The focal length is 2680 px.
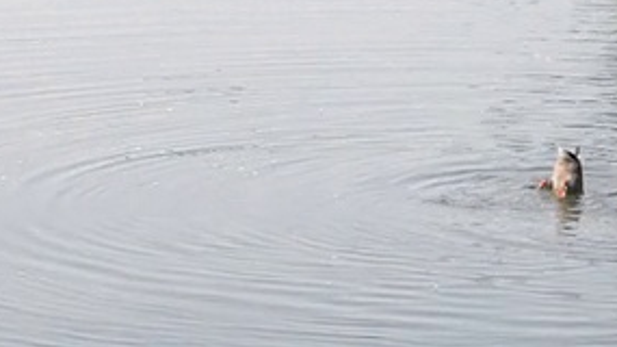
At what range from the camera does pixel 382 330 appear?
16800mm

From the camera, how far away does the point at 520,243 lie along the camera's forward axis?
1877 centimetres

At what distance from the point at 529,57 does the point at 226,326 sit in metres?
9.01

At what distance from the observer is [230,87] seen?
24435mm

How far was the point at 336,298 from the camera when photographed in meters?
17.5

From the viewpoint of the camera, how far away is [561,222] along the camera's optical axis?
19290mm

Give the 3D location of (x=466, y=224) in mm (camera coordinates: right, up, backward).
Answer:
(1144, -368, -19345)

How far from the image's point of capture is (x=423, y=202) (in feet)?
65.4

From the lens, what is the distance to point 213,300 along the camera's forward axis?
1770 centimetres

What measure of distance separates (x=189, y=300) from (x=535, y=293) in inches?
90.1

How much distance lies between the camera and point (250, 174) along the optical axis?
21023 millimetres

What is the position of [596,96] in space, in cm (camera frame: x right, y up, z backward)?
(253, 68, -2350)

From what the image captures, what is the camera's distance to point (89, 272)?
1833 cm

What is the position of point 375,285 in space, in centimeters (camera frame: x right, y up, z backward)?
(45, -74, -1778)
